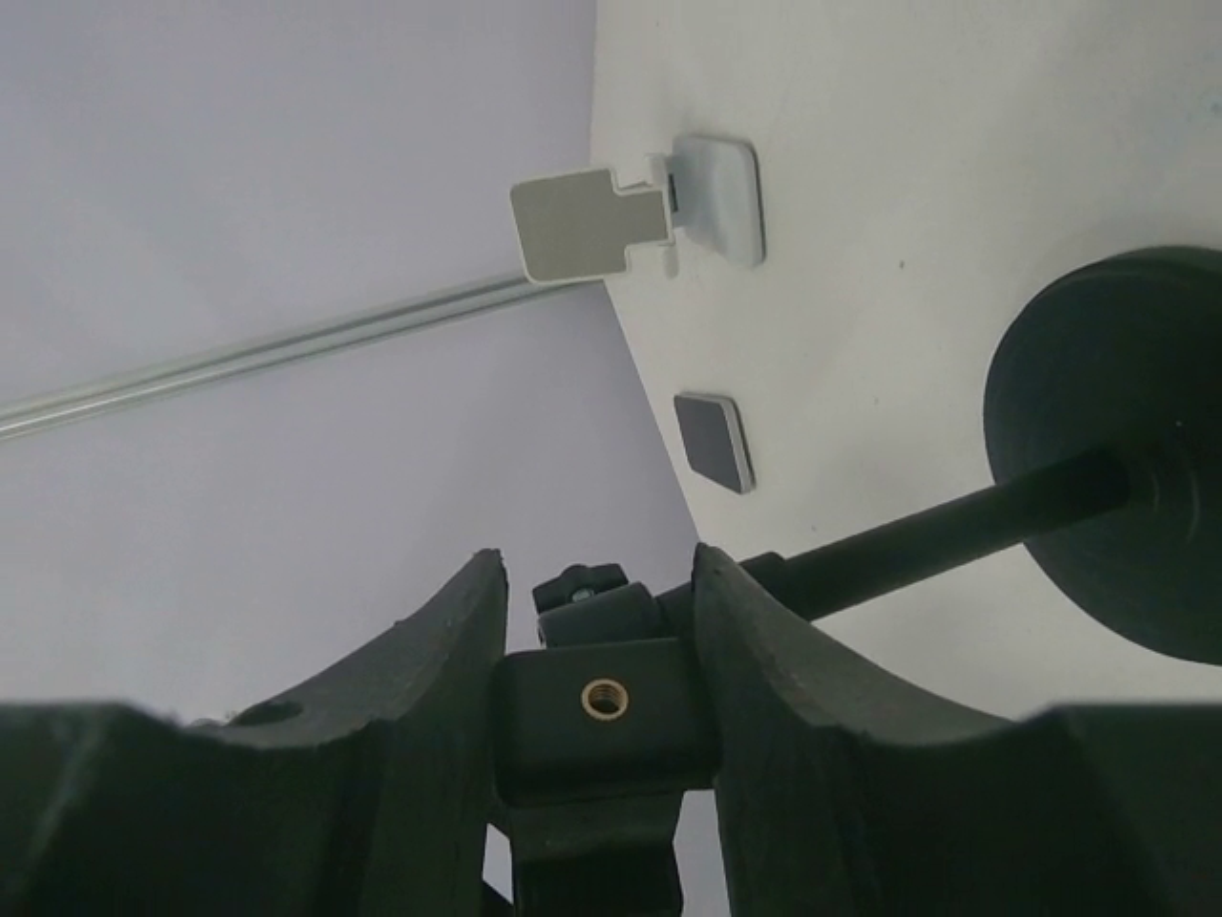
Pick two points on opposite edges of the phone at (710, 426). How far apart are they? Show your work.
Real size ≈ 7.6 cm
Endpoints: (703, 394), (724, 485)
Size in pixels = sqrt((724 - 703)^2 + (485 - 394)^2) = 93 px
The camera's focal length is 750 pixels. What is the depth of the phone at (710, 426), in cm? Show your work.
Depth = focal length * real size / size in pixels = 750 * 7.6 / 93 = 61.3 cm
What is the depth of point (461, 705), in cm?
9.0
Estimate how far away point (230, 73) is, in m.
0.519
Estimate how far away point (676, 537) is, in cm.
82.8
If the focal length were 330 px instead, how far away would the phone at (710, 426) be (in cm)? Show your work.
Depth = focal length * real size / size in pixels = 330 * 7.6 / 93 = 27.0 cm
